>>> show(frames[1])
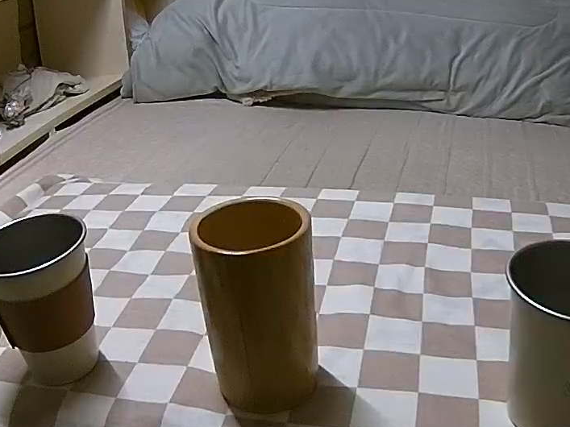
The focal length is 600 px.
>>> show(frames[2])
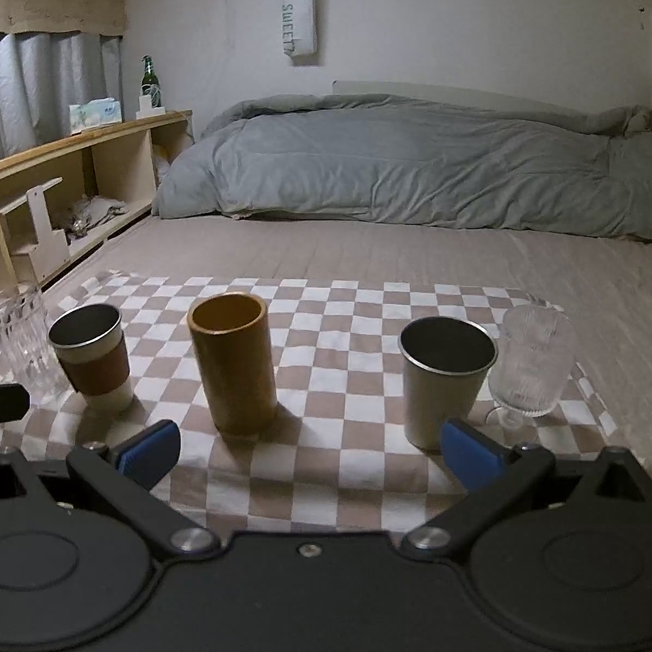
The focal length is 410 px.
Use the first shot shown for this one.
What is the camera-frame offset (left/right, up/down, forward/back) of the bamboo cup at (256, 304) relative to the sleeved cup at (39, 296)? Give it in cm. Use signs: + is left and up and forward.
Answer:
[-14.4, -0.4, -1.0]
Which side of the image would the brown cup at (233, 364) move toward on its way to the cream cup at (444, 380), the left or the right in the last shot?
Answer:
right
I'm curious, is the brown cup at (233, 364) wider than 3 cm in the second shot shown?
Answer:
yes
